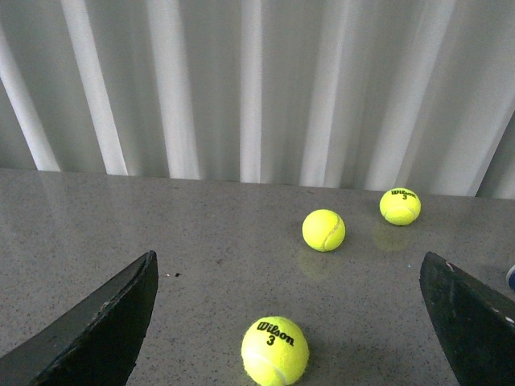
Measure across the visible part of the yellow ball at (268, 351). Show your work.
Real size ≈ 6.8 cm
Edge pixels: (241, 351), (309, 351)
Size in pixels = 309 - 241 = 68 px
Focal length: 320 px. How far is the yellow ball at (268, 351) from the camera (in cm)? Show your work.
Distance = focal length · real size / size in pixels = 320 · 6.8 / 68 = 32.0 cm
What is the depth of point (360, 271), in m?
0.477
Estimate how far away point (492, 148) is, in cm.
62.1
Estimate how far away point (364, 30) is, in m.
0.526
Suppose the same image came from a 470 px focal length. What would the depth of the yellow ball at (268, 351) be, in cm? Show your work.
Distance = focal length · real size / size in pixels = 470 · 6.8 / 68 = 47.0 cm
